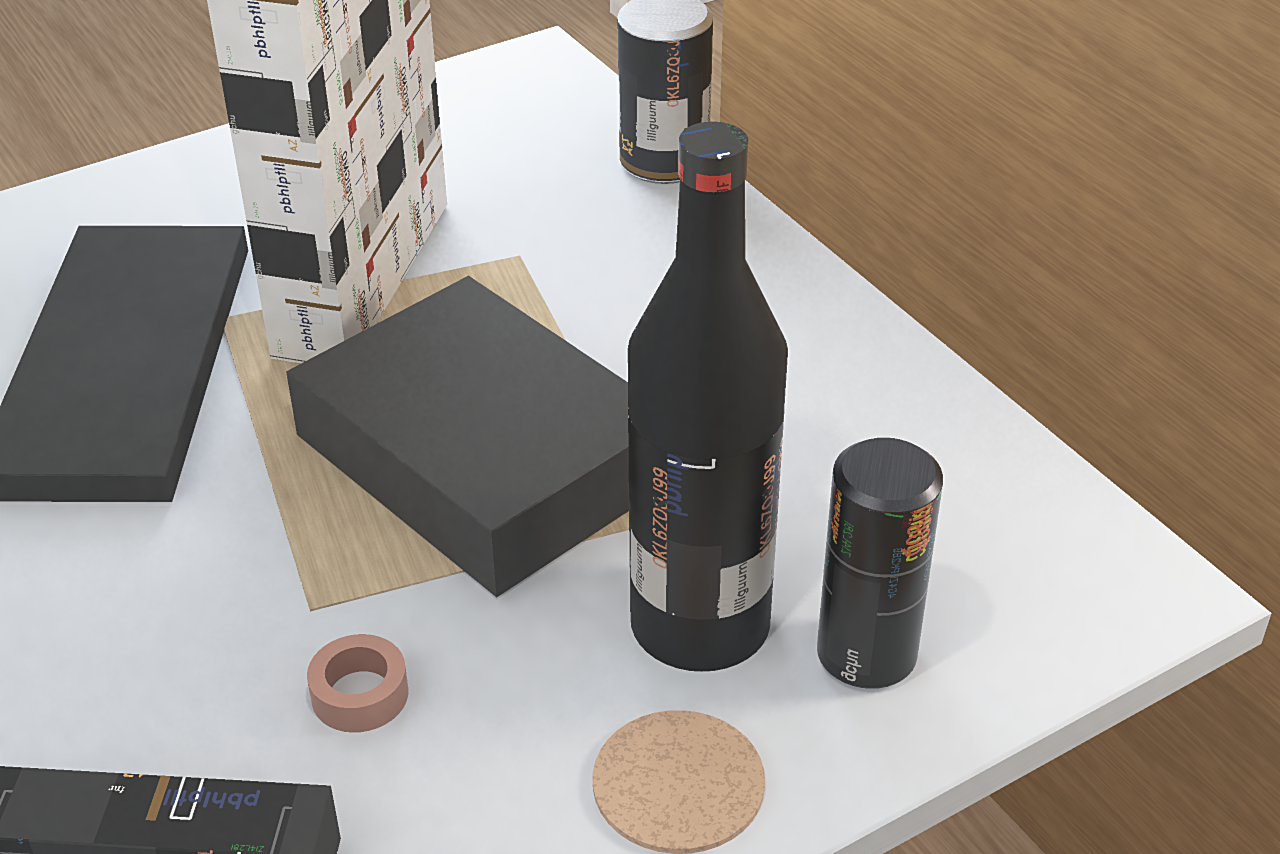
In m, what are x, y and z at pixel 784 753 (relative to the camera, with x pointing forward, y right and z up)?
(0.896, 0.073, -0.164)

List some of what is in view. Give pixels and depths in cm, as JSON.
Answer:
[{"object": "can", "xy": [661, 82], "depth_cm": 123.0}, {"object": "box", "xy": [473, 430], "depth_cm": 100.4}]

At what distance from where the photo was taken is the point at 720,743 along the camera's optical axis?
35.27 inches

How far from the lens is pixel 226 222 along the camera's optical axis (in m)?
1.25

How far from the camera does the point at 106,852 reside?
80.8 centimetres

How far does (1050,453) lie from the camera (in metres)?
1.07

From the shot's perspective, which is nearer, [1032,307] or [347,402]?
[347,402]

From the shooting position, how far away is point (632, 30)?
3.991ft

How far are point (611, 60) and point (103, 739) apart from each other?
1936 millimetres

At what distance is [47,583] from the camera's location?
0.99 m

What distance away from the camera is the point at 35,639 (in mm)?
956

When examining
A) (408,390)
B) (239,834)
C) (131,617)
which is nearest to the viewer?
(239,834)

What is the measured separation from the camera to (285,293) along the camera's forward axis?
3.592 ft

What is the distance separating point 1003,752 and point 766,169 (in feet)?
2.67

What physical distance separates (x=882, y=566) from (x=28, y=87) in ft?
6.96

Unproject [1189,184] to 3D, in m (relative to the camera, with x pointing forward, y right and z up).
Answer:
(1.152, 0.355, 0.157)

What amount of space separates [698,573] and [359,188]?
0.36 meters

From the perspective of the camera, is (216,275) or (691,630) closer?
(691,630)
